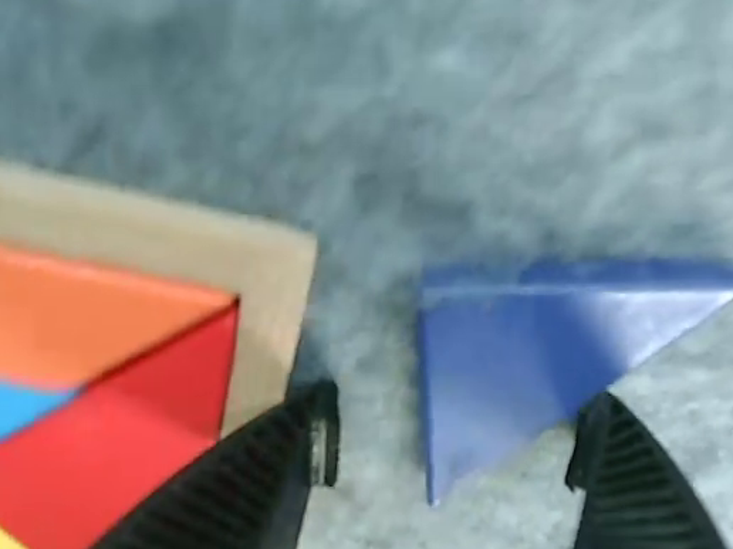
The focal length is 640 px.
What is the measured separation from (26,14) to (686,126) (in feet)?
0.296

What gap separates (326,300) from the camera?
106mm

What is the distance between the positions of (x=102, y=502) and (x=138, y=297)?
0.156 feet

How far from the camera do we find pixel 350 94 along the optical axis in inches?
3.49

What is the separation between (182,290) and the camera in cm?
9.6

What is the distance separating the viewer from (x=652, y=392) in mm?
111

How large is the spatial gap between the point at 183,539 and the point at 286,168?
0.053 meters

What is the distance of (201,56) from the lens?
87 millimetres

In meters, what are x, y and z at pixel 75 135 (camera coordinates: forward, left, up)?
(0.094, 0.042, 0.020)

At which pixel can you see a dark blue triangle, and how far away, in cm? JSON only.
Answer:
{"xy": [537, 341], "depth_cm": 10.1}

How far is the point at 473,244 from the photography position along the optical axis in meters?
0.099

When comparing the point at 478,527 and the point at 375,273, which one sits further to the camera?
the point at 478,527

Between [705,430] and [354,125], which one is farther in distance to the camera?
[705,430]

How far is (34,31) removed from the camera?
3.43 inches

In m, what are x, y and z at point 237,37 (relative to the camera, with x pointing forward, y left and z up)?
(0.086, 0.017, 0.031)

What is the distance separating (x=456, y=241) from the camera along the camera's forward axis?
0.099 m

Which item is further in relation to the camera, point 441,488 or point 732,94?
point 441,488
